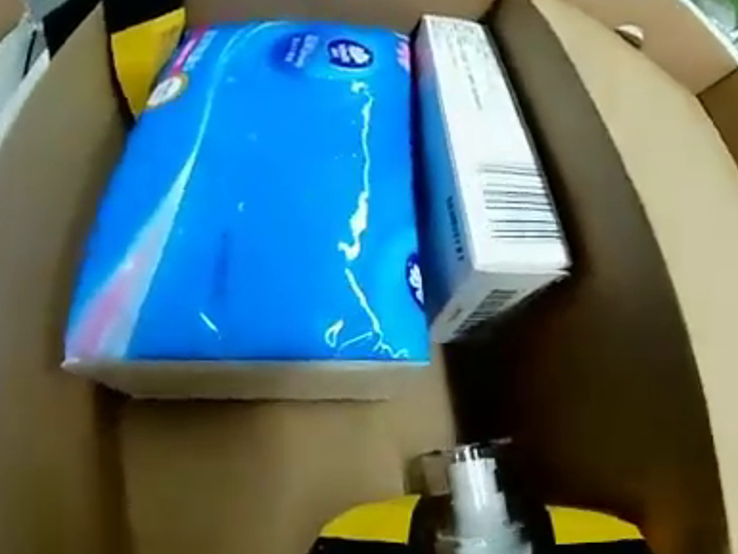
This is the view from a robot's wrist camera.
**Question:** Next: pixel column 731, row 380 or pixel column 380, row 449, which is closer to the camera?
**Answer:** Pixel column 731, row 380.

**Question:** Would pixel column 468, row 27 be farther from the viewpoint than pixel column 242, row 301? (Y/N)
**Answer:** Y.

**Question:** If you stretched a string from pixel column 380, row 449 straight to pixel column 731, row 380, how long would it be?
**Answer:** 10.9 centimeters.

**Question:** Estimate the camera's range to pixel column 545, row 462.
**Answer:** 10.3 centimeters.

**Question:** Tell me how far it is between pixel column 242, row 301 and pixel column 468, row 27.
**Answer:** 13.3 centimeters.

